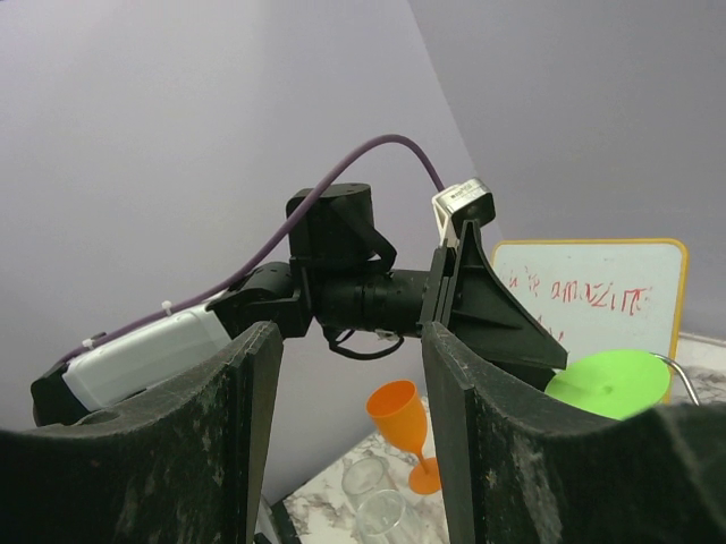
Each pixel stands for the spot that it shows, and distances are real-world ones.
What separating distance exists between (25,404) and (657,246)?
0.95m

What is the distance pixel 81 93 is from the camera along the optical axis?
2.173 ft

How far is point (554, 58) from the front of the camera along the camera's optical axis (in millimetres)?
695

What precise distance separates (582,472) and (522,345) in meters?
0.26

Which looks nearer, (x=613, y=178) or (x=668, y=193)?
(x=668, y=193)

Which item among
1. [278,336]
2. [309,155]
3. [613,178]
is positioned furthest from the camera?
[309,155]

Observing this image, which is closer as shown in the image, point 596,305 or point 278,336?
point 278,336

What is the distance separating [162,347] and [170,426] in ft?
1.19

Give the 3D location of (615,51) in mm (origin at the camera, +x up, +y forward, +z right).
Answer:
(314, 615, 348)

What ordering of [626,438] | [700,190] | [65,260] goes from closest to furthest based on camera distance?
[626,438], [700,190], [65,260]

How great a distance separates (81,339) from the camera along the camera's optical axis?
694mm

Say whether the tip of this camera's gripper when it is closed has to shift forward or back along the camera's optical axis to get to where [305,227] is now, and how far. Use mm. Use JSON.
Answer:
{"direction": "forward", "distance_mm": 201}

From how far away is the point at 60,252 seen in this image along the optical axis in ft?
2.20

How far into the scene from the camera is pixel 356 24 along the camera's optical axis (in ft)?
2.75

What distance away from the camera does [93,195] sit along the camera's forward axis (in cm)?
68.2

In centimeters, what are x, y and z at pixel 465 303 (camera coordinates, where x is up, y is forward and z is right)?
(-1.9, 31.1, 6.9)

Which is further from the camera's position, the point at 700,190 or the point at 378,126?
the point at 378,126

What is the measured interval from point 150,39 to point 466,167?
0.65 metres

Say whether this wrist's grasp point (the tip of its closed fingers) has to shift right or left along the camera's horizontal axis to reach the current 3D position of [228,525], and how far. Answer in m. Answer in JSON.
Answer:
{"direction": "left", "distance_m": 0.023}

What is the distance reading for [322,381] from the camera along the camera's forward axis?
2.894ft

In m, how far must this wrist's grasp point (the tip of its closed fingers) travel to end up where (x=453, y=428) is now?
0.06

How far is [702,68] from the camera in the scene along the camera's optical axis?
0.54 meters

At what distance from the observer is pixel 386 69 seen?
87.5 cm

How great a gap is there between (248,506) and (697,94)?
0.70m

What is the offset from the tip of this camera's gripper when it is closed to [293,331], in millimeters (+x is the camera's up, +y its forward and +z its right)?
(-27, 220, -55)

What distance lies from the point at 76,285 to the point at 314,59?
55.9 cm

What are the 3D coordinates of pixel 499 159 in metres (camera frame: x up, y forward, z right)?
(0.240, 0.917, 0.275)
